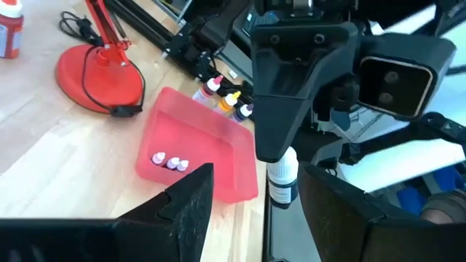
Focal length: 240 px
The bottle near (282, 180) is located 3 centimetres from the end effector's fingertips.
